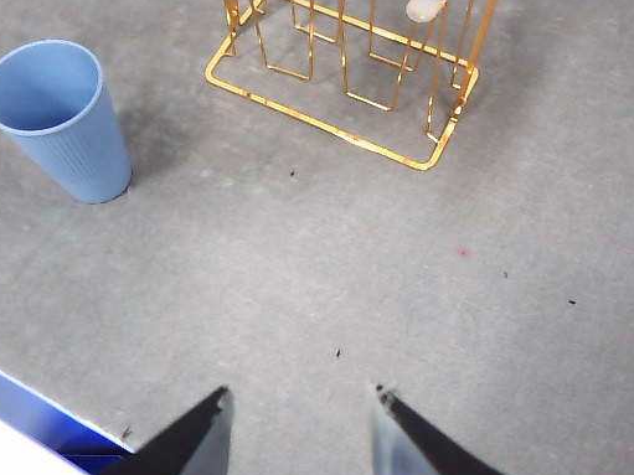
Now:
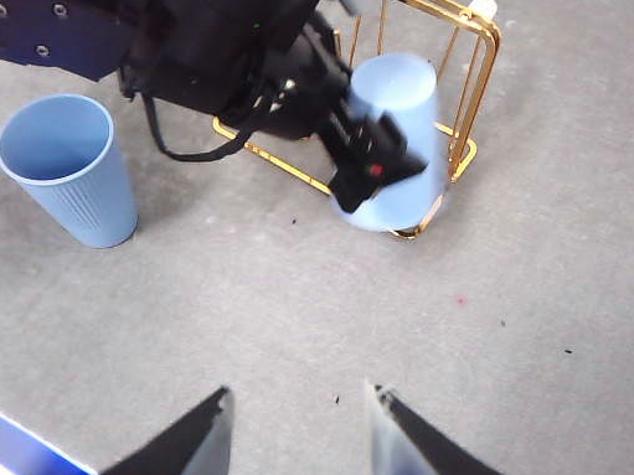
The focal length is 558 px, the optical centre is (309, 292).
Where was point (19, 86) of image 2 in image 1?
[4, 35]
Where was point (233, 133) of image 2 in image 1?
[227, 82]
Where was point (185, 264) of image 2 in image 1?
[181, 219]
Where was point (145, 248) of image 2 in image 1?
[140, 203]
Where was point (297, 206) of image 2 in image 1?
[295, 157]
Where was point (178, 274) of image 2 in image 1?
[174, 229]
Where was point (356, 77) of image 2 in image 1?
moved
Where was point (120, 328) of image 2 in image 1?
[118, 284]
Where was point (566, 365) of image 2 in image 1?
[569, 315]
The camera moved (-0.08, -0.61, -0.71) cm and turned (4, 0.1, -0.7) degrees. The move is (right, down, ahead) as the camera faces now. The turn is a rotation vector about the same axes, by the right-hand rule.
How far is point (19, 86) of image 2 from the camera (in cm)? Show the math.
Match in image 1: (4, 35)
Lens distortion: small
With the camera's turn undone = (4, 35) rotated by (-4, -0.1, 0.7) degrees = (14, 77)
Disparity in y = 77 - 86 = -9 px, too small to triangulate
Depth by eye ~ 56.2 cm
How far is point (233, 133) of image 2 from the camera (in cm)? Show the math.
Match in image 1: (227, 82)
Lens distortion: small
With the camera's turn undone = (227, 82) rotated by (-4, -0.1, 0.7) degrees = (230, 124)
Disparity in y = 124 - 133 = -9 px, too small to triangulate
Depth by eye ~ 54.0 cm
